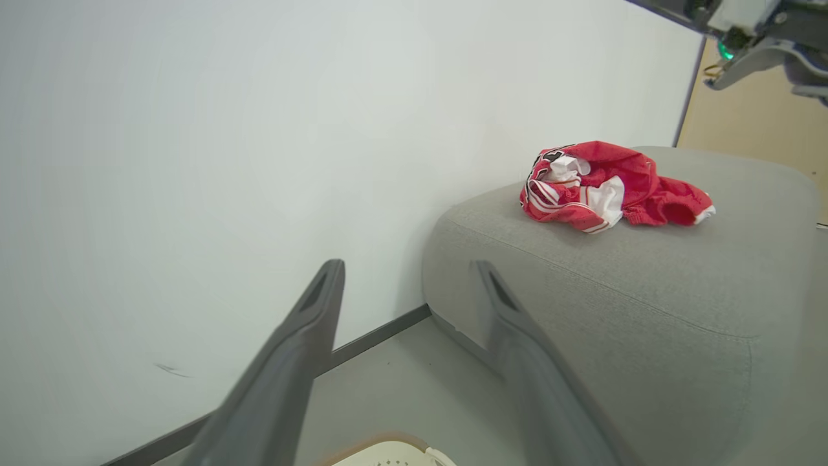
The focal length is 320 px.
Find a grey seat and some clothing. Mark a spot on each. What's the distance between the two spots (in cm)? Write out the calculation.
Grey seat: pixel (665, 305), depth ≈ 35.9 cm
Clothing: pixel (593, 185), depth ≈ 53.0 cm
Offset in the image plane ≈ 15.9 cm
Depth offset = 53.0 − 35.9 = 17.1 cm
Distance = √(offset in the image plane² + depth offset²) = √(15.9² + 17.1²) = 23.3 cm
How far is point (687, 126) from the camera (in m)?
1.388
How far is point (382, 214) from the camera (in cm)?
62.2
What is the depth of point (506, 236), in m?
0.519
